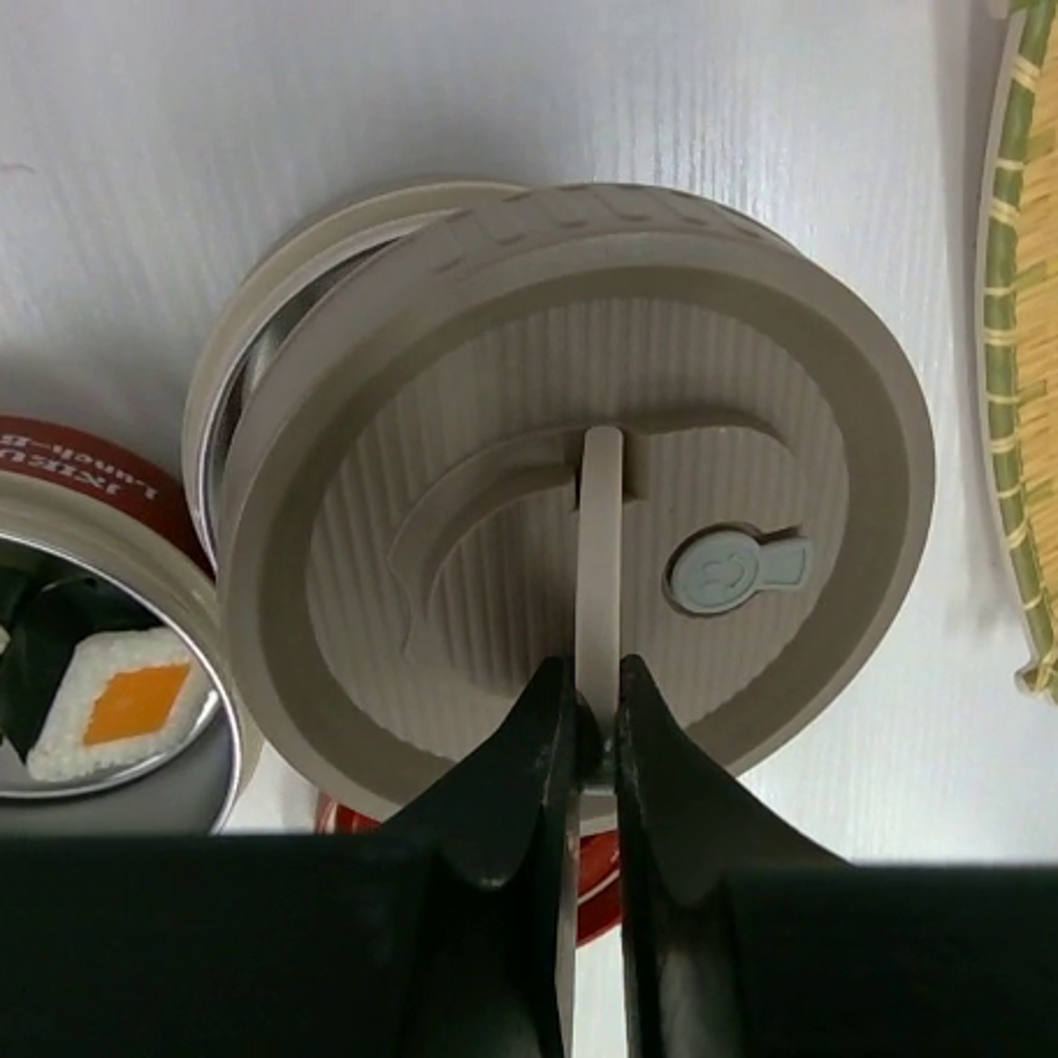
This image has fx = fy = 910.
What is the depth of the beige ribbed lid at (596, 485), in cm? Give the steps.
Physical size: about 10.6 cm
Edges: (221, 532), (928, 444)
Size in pixels = sqrt((928 - 221)^2 + (532 - 444)^2) = 712 px
Depth = focal length * physical size / size in pixels = 910 * 10.6 / 712 = 13.5 cm
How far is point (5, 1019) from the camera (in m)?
0.030
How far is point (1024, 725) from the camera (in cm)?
34.0
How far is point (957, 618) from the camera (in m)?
0.306
